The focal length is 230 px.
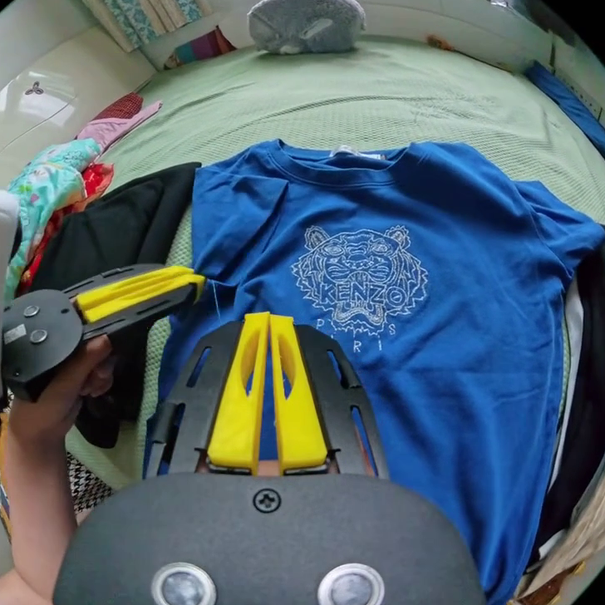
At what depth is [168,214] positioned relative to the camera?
25.1 centimetres

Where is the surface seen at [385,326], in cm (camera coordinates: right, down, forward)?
(7.2, 1.9, 19.7)

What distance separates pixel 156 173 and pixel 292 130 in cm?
21.6

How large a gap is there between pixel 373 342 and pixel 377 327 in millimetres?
15

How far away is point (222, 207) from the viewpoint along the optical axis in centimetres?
25.0

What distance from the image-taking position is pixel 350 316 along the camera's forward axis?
7.96 inches

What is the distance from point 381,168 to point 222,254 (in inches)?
8.03

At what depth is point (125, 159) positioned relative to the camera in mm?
438

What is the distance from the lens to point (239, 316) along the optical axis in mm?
212

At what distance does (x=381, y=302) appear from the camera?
0.670 ft

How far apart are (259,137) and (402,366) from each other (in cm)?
37.4

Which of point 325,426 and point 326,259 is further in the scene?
point 326,259

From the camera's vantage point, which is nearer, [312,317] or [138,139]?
[312,317]

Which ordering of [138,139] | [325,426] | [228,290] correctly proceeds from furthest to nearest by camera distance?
[138,139] → [228,290] → [325,426]

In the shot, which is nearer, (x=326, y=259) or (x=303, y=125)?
(x=326, y=259)

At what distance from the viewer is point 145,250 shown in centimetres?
23.3

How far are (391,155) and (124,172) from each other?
1.858ft

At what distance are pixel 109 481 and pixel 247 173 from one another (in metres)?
0.481

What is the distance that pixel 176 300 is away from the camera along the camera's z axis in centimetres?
16.1

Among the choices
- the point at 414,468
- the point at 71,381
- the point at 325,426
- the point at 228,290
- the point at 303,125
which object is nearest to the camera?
the point at 325,426

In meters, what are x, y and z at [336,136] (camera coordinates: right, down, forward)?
(0.057, -0.243, 0.298)

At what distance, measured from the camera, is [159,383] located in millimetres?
210

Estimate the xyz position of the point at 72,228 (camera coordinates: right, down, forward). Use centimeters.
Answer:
(-36.6, -13.5, 25.0)
